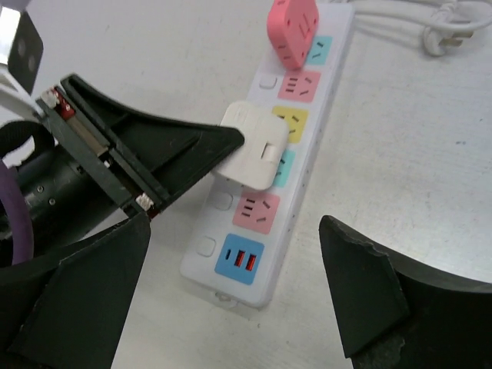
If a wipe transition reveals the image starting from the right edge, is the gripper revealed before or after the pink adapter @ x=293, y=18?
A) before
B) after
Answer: B
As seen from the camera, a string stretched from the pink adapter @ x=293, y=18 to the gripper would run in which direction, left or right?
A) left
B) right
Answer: A
